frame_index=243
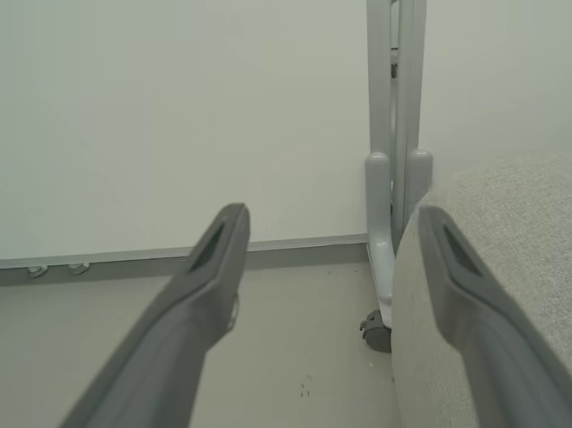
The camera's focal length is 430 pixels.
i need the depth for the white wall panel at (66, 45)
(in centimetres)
59.7 centimeters
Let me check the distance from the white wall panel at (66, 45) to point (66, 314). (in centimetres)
46.1 centimeters
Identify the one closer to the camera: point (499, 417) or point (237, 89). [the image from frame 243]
point (499, 417)
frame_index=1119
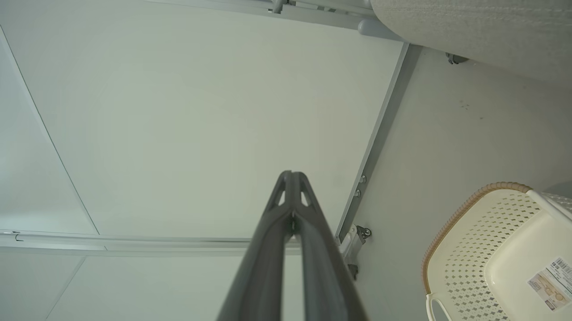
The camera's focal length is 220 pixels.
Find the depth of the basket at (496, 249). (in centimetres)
41.1 centimeters
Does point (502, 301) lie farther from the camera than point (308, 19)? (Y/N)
N
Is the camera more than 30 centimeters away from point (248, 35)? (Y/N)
Y
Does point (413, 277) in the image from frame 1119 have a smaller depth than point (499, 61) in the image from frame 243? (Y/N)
N
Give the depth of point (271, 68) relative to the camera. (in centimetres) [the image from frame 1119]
68.3 centimeters
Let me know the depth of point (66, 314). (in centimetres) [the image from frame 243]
78.7 centimeters
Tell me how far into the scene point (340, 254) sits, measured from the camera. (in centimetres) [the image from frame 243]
81.8 centimeters
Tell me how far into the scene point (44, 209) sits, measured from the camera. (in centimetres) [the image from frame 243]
75.0 centimeters
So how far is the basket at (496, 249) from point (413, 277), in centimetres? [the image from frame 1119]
33.3 centimeters
